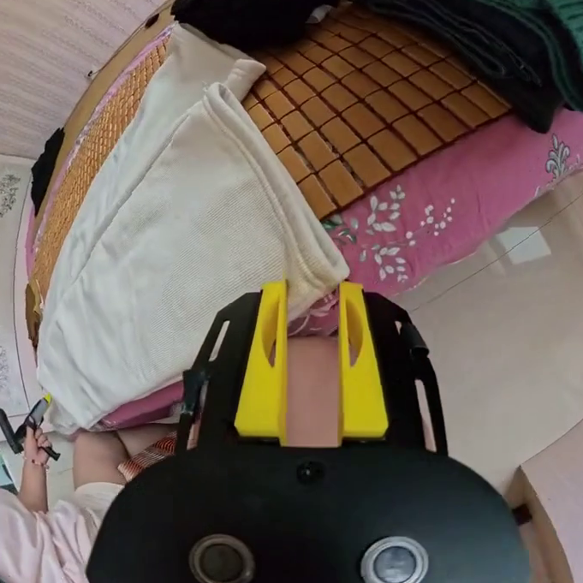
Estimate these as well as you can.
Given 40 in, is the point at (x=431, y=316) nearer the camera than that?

yes

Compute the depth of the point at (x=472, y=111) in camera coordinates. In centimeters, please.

approx. 12.3 cm

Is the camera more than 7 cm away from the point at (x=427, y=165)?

yes

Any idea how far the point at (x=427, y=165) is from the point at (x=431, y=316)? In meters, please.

approx. 0.559 m

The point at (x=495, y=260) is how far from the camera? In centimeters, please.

approx. 51.6 cm

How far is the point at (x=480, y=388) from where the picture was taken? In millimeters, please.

approx. 521 mm

